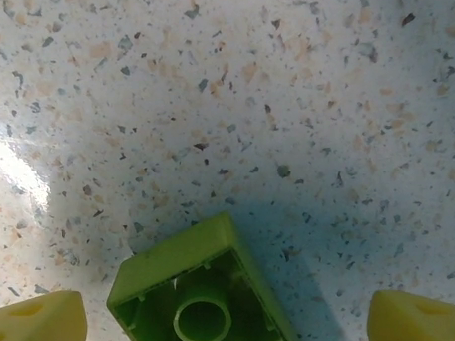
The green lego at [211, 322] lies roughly 5 mm from the fingertips.
